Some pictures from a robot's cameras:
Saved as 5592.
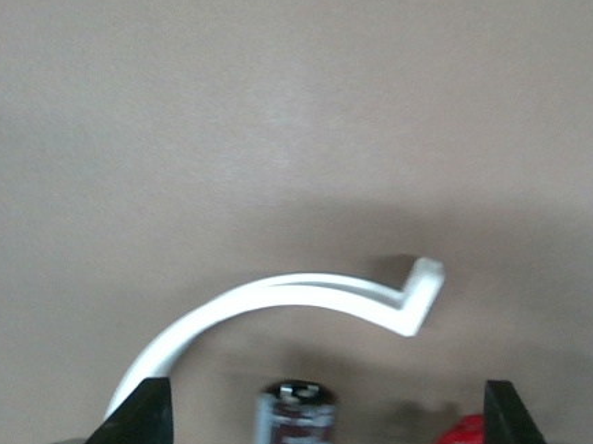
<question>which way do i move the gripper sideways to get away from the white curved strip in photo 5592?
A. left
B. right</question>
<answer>A</answer>
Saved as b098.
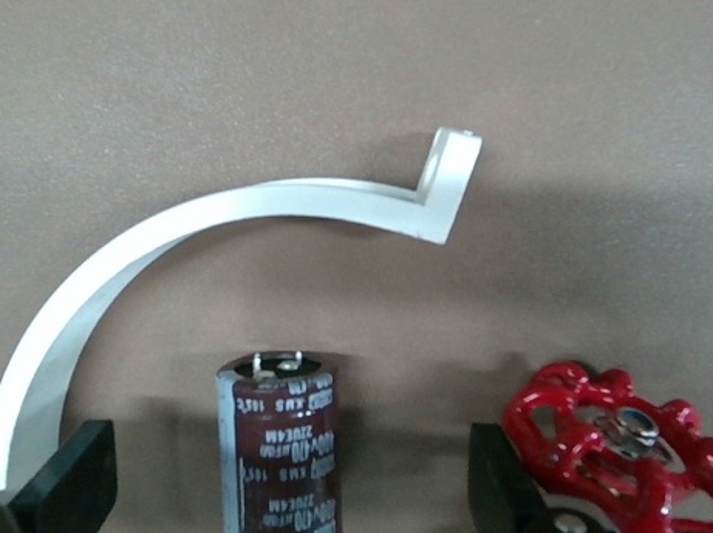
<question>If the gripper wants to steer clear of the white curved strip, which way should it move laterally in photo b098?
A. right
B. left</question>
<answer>A</answer>
